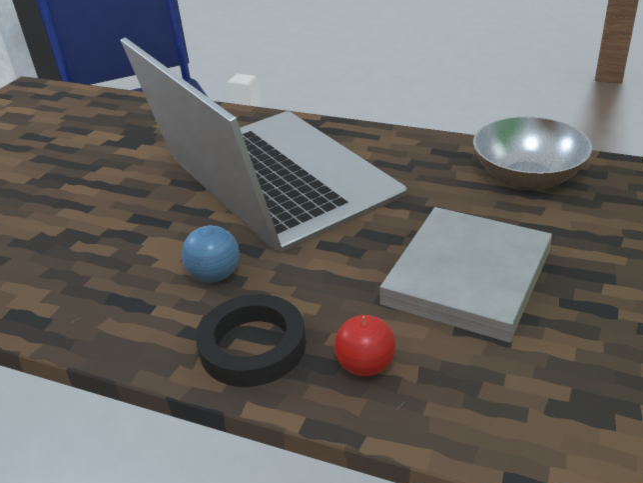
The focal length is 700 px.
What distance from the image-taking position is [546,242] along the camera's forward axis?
814 millimetres

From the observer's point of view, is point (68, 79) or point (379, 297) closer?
point (379, 297)

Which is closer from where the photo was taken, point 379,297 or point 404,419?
point 404,419

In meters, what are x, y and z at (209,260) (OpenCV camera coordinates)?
(-0.127, 0.021, 0.801)

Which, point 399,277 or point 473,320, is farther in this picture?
point 399,277

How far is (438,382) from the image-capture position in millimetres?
694

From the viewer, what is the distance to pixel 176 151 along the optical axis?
1.04 m

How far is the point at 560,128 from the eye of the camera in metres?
0.99

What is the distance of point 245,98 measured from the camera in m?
2.10

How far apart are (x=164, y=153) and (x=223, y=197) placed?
8.03 inches

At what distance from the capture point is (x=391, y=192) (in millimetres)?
950

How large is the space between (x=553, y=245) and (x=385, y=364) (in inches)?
11.81

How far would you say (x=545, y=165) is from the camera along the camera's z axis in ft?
3.25

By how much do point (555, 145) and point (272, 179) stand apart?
408 mm

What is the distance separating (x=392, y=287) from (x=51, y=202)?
1.743 ft

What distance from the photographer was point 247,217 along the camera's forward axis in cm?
90.3

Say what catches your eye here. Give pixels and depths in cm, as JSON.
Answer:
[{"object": "box", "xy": [467, 273], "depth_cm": 78.0}, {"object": "laptop", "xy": [282, 156], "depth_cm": 104.6}, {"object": "bowl", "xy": [531, 151], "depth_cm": 101.1}]

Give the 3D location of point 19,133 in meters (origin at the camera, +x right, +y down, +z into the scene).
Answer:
(-0.504, -0.180, 1.193)
